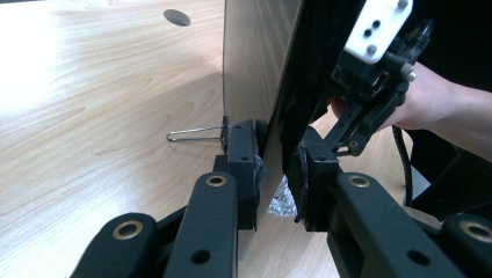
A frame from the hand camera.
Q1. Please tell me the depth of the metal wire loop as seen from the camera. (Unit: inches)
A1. 12.3 inches.

